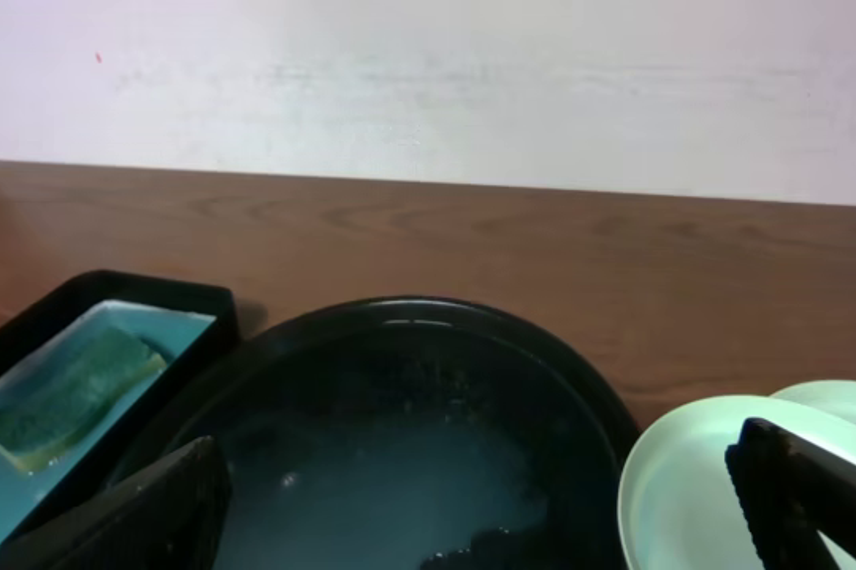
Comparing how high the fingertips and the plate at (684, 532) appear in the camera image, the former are higher.
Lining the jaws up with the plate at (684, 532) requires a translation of 12.4cm right and 18.1cm down.
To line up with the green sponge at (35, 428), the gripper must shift left.
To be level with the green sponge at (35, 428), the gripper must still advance 21.5cm.
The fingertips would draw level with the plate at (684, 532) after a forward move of 13.6cm.
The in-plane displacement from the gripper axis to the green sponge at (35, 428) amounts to 31.1cm left and 17.6cm down.
